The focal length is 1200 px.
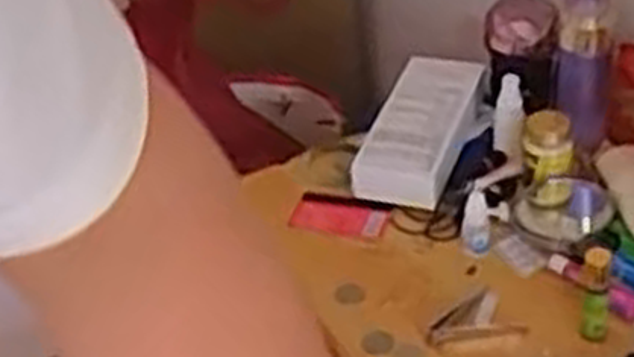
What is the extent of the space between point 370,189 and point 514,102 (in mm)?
151

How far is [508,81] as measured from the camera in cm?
106.4

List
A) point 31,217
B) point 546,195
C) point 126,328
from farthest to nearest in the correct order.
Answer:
point 546,195 → point 126,328 → point 31,217

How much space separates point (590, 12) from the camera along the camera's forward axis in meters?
1.007

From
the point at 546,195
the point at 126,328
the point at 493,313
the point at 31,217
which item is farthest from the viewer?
the point at 546,195

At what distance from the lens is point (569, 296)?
0.929 m

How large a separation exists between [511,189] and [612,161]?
96mm

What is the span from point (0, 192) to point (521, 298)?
0.677m

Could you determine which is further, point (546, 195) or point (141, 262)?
point (546, 195)

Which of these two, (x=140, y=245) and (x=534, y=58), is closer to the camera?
(x=140, y=245)

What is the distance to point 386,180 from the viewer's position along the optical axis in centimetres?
104.3

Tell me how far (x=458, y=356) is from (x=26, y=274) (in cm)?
56.2

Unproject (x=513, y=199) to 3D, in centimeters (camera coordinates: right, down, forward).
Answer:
(16.9, 1.8, 103.0)

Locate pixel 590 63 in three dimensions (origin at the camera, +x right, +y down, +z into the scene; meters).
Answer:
(0.234, -0.098, 1.027)

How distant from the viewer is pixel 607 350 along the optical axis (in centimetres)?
89.3

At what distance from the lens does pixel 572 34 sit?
1033 mm

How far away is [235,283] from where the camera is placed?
380mm

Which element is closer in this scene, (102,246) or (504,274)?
(102,246)

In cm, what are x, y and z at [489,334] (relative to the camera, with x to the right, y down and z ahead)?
(13.2, 12.0, 91.1)

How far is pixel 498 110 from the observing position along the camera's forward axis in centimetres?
107.8

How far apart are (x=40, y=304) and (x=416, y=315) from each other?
598mm

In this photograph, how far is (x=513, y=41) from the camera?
109.6 centimetres

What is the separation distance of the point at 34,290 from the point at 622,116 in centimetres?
76.7
